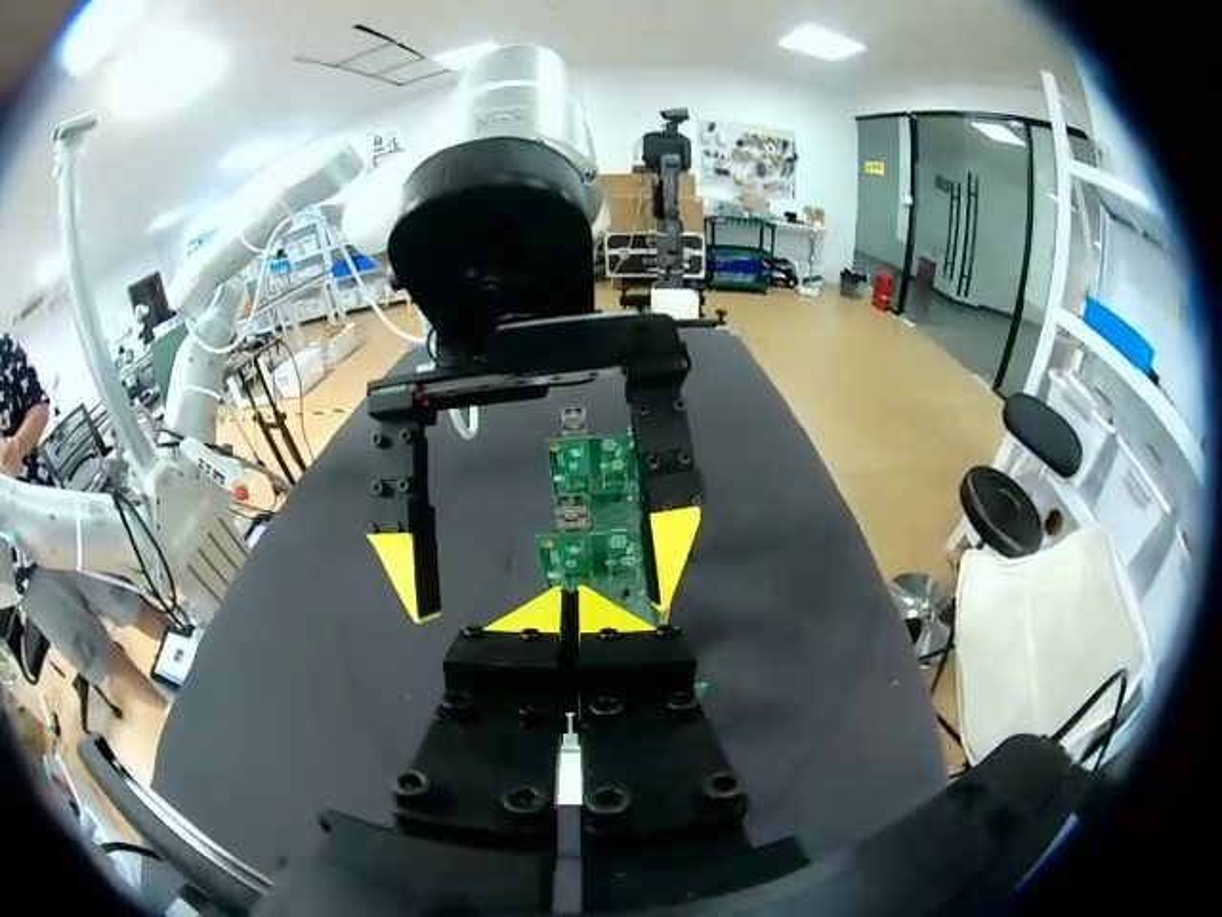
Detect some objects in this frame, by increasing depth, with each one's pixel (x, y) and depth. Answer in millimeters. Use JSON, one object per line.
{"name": "green circuit board", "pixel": [596, 543], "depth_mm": 192}
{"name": "white storage box", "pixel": [310, 363], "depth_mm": 2670}
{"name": "cardboard box", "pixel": [615, 184], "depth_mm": 2896}
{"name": "white storage box", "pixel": [335, 348], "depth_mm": 2980}
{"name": "cardboard box", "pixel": [629, 214], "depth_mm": 3027}
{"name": "red fire extinguisher", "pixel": [883, 295], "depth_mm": 3087}
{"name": "metal trash can", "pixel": [852, 283], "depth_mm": 3297}

